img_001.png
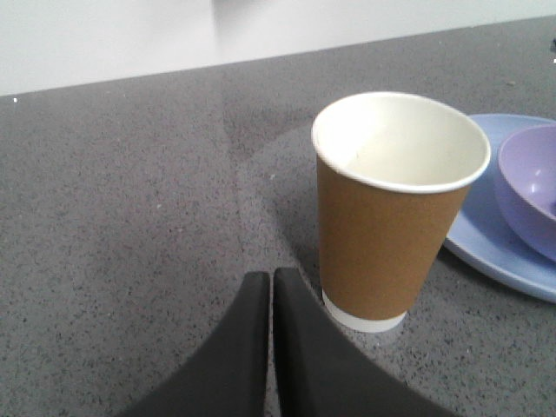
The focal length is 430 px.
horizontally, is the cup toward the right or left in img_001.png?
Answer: Right
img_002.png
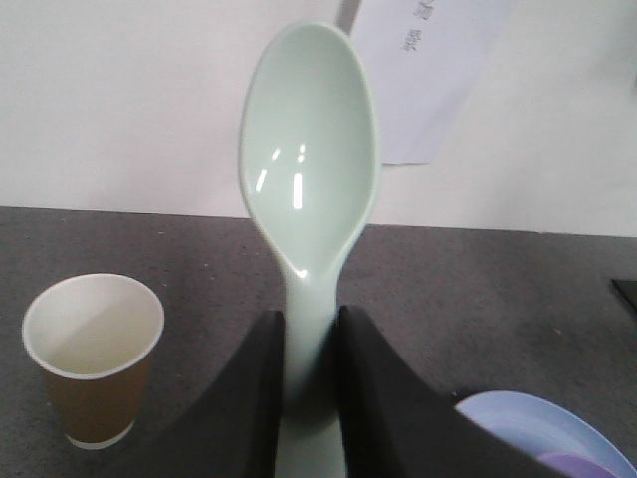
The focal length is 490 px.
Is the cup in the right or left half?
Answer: Left
